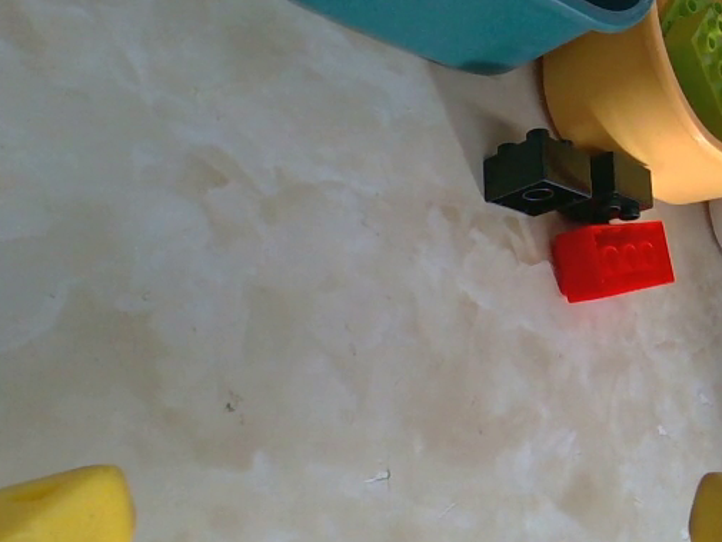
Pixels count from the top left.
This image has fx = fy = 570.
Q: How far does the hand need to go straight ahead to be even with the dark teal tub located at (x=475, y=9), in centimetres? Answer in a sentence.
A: The fingertips would draw even with the dark teal tub located at (x=475, y=9) after a forward move of 13.2 centimetres.
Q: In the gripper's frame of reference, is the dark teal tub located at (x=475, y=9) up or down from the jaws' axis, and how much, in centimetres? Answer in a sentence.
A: For the arm to point straight at the dark teal tub located at (x=475, y=9), its up/down shift in the tool frame is 7.5 centimetres up.
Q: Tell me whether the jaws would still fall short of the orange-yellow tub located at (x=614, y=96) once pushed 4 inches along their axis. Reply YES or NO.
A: YES
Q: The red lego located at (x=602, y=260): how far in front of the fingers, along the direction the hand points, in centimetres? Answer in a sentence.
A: Along the gripper's pointing direction, the red lego located at (x=602, y=260) lies ahead of the fingertips by 15.7 centimetres.
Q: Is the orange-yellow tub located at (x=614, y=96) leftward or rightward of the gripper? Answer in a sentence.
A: For alignment with the orange-yellow tub located at (x=614, y=96), the direction of travel is right.
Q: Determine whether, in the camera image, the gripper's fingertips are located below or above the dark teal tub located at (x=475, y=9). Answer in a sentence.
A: The gripper's fingertips appear below the dark teal tub located at (x=475, y=9) in the camera image.
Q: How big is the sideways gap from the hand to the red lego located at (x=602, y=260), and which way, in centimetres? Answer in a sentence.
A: To line the gripper up with the red lego located at (x=602, y=260), it needs to move 8.3 centimetres right.
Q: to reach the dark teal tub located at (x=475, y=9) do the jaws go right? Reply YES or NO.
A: YES
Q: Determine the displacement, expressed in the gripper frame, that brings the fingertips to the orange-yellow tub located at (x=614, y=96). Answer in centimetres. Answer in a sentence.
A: The fingertips will meet the orange-yellow tub located at (x=614, y=96) after a gripper-frame move of 8.6 centimetres right, 4.3 centimetres up and 18.1 centimetres forward.
